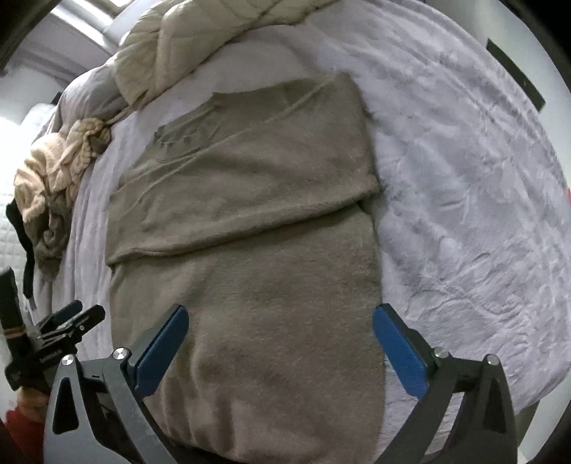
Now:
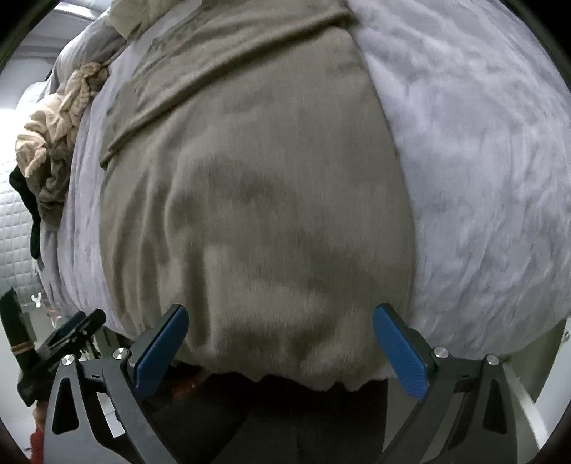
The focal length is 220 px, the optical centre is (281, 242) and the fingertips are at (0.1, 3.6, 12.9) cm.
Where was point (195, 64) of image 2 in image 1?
[207, 206]
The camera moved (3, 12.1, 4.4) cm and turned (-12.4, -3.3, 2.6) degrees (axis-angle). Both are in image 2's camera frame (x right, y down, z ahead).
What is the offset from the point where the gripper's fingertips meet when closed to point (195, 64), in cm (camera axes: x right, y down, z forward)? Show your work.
Match in image 1: (207, 206)
Lens distortion: too large to triangulate
Estimated depth: about 17.3 cm
Right of the camera: about -9.8 cm
Down from the camera: about -20.2 cm
From the fingertips = (right, down, depth) - fingertips = (-9.8, -20.2, 17.3) - (0.1, 3.6, 12.9) = (-9.9, -23.8, 4.4) cm
Between the fingers? no
